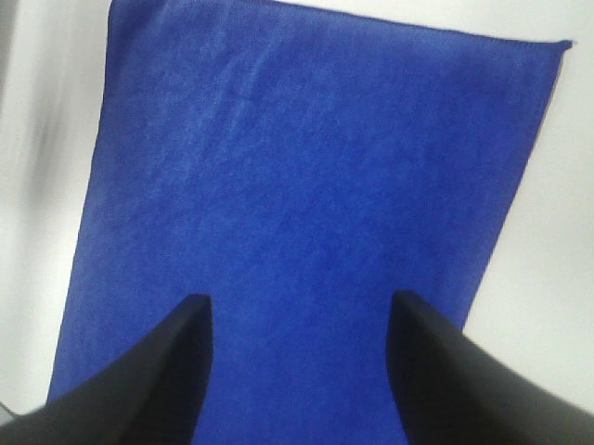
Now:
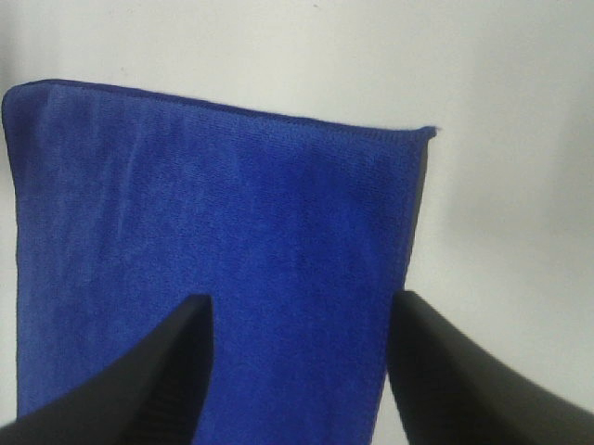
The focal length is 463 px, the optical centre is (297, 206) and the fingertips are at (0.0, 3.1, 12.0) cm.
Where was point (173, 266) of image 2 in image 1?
[289, 161]
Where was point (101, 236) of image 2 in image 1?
[209, 136]
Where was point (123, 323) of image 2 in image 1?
[222, 215]
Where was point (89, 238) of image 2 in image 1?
[193, 138]
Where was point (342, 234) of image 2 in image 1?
[477, 126]
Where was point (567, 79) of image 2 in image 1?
out of view
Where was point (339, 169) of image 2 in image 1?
[487, 69]
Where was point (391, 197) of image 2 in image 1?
[530, 94]
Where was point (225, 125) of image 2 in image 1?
[374, 32]
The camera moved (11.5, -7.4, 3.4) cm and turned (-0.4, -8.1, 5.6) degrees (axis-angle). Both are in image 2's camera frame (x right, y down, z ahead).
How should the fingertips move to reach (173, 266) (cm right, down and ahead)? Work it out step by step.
In image 1: (289, 161)
Lens distortion: small
Corrected for the turn = (289, 161) rotated by (0.4, 8.1, -5.6) degrees = (350, 155)
Shift in x = 350 − 173 = 177 px
Pixels from centre = 350 − 297 = 53 px
Depth = (focal length × move right − pixels from centre × move ahead) / shift = (463 × 11.5 − 53 × 3.4) / 177 = (5324.5 − 180.2) / 177 = 5144.3 / 177 = 29.1 cm
Right of the camera = (x − centre x) × depth / focal length = (173 − 297) × 29.1 / 463 = -7.8 cm
Down from the camera = (y − centre y) × depth / focal length = (266 − 206) × 29.1 / 463 = 3.8 cm
Offset = (right, down, depth) − fingertips = (-7.8, 3.8, 29.1) − (0.0, 3.1, 12.0) = (-7.8, 0.7, 17.1) cm
Between the fingers? no
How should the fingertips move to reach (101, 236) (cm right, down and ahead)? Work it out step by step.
In image 1: (209, 136)
Lens distortion: small
Corrected for the turn = (209, 136) rotated by (0.4, 8.1, -5.6) degrees = (269, 140)
Shift in x = 269 − 101 = 168 px
Pixels from centre = 269 − 297 = -28 px
Depth = (focal length × move right − pixels from centre × move ahead) / shift = (463 × 11.5 − (-28) × 3.4) / 168 = (5324.5 − (-95.2)) / 168 = 5419.7 / 168 = 32.3 cm
Right of the camera ≈ -13.5 cm
Down from the camera ≈ 2.1 cm
Offset = (right, down, depth) − fingertips = (-13.5, 2.1, 32.3) − (0.0, 3.1, 12.0) = (-13.5, -1.0, 20.3) cm
Between the fingers? no
